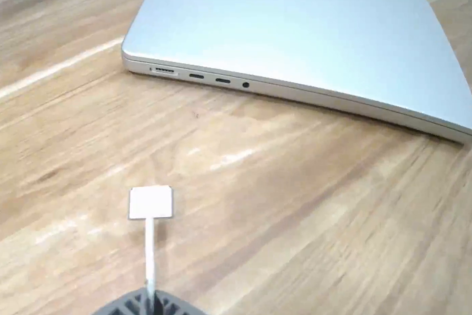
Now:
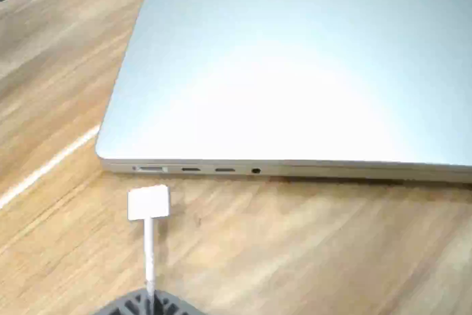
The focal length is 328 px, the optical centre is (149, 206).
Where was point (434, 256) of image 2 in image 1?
[366, 164]
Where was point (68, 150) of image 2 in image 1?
[90, 52]
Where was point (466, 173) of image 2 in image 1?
[396, 113]
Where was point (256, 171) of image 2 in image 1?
[246, 85]
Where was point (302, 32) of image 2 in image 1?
[292, 2]
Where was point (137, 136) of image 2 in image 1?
[158, 44]
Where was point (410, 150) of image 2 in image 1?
[357, 88]
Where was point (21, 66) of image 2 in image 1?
out of view
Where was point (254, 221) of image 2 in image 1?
[238, 121]
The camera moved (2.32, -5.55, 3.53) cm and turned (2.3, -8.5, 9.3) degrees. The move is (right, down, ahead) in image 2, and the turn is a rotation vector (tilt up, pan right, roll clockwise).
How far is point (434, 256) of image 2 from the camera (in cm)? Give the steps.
Same point in image 1: (366, 164)
Lens distortion: too large to triangulate
Estimated depth ~ 11.2 cm
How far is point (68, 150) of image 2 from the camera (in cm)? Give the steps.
Same point in image 1: (90, 52)
Lens distortion: small
With the camera's turn undone = (90, 52) rotated by (-2.3, 8.5, -9.3) degrees = (118, 78)
Shift in y = 78 - 150 = -72 px
Pixels from centre = 78 - 206 = -128 px
Depth = (focal length * move down - pixels from centre * move ahead) / shift = (328 * (-5.55) - (-128) * 3.53) / (-72) = (-1820.4 - (-451.84)) / (-72) = -1368.56 / (-72) = 19.0 cm
